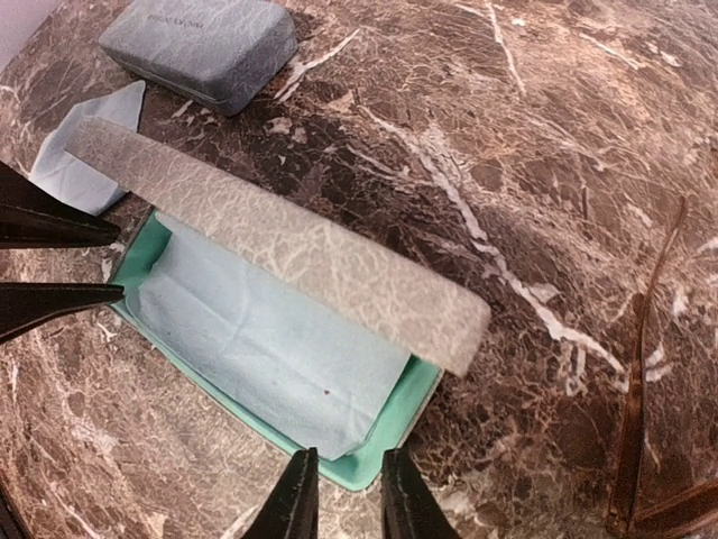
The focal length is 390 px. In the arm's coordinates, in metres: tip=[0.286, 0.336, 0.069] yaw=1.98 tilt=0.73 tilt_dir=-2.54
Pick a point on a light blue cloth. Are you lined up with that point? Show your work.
Light blue cloth: pixel (312, 373)
Spot straight below the gripper: (373, 434)
Gap right in the image ≈ -0.026 m
Gap up in the image ≈ 0.025 m
Image right, in the arm's axes = (cos(yaw), sin(yaw)) = (cos(1.98), sin(1.98)) = (-0.398, 0.917)
Image up, in the arm's axes = (-sin(yaw), cos(yaw)) = (-0.917, -0.398)
Move = gap right × image right + gap up × image up = -0.026 × (-0.398, 0.917) + 0.025 × (-0.917, -0.398) = (-0.013, -0.034) m
Goal = tip + move = (0.286, 0.336) + (-0.013, -0.034) = (0.273, 0.302) m
Distance to move = √((-0.013)² + (-0.034)²) = 0.036 m
Lined up (within 0.02 m)? 0.036 ≥ 0.02, so no
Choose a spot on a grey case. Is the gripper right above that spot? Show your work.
Grey case: pixel (215, 51)
Spot straight below the gripper: (373, 434)
Gap right in the image ≈ -0.077 m
Gap up in the image ≈ 0.186 m
Image right, in the arm's axes = (cos(yaw), sin(yaw)) = (cos(1.98), sin(1.98)) = (-0.398, 0.917)
Image up, in the arm's axes = (-sin(yaw), cos(yaw)) = (-0.917, -0.398)
Move = gap right × image right + gap up × image up = -0.077 × (-0.398, 0.917) + 0.186 × (-0.917, -0.398) = (-0.140, -0.145) m
Goal = tip + move = (0.286, 0.336) + (-0.140, -0.145) = (0.146, 0.191) m
Distance to move = √((-0.140)² + (-0.145)²) = 0.202 m
Lined up (within 0.02 m)? 0.202 ≥ 0.02, so no
